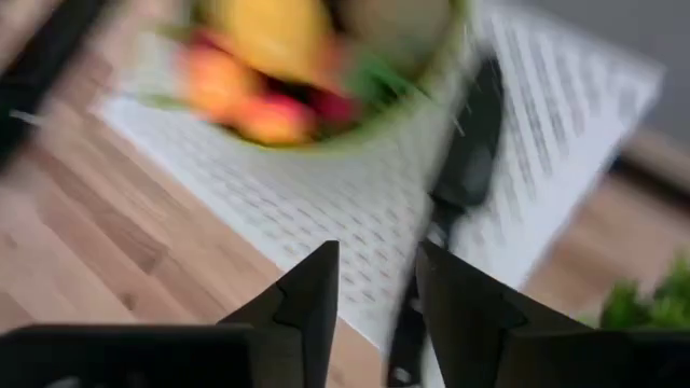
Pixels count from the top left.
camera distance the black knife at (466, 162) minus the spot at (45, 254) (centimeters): -24.3
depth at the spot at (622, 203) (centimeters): 28.6
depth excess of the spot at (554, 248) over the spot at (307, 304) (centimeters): 24.1
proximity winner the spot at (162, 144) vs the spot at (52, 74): spot at (162, 144)
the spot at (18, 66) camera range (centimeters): 46.3
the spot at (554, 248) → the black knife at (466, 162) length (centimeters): 17.9
